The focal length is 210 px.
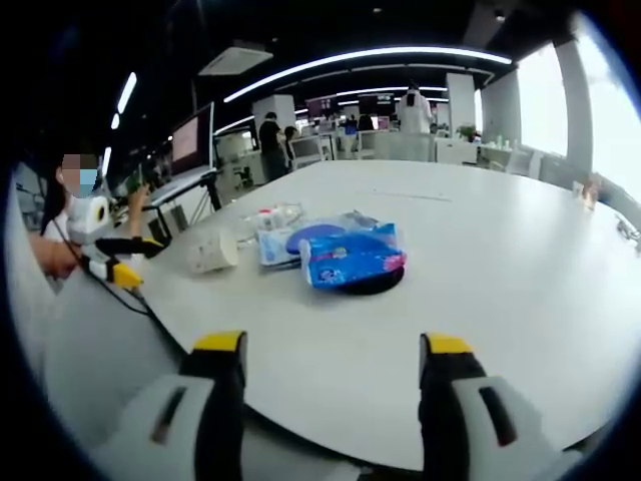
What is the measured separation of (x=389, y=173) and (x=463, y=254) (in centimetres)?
57.5

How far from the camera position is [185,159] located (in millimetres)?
630

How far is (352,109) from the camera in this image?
201.14 inches

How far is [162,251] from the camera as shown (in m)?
0.47

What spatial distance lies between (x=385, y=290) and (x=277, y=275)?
16.4cm

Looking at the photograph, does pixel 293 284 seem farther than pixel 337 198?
No

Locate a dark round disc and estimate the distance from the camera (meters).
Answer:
[376, 283], 0.259 meters

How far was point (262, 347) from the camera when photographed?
0.21m

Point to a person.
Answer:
(60, 235)

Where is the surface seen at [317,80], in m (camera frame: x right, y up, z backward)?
(-0.314, 4.470, -4.495)

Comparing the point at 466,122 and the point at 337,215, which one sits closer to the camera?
the point at 337,215

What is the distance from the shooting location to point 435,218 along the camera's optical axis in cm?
41.5

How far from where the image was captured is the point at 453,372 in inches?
2.32

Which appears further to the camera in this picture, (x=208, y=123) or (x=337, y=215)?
(x=208, y=123)

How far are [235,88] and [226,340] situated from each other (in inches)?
225.44

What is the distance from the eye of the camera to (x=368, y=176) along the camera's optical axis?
2.550ft

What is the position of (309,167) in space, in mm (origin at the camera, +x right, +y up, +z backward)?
(-106, 413, -1092)

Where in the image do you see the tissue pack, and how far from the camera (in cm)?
(351, 259), 27.4 cm

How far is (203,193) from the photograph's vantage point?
1832 millimetres

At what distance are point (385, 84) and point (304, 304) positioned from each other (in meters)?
6.36
